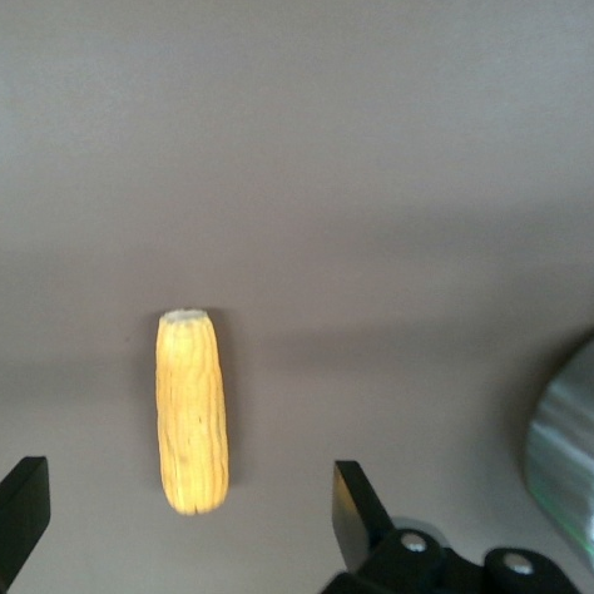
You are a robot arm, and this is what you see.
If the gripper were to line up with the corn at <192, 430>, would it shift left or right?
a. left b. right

a.

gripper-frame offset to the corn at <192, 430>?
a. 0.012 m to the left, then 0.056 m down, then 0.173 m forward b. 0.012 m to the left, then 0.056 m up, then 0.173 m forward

a.

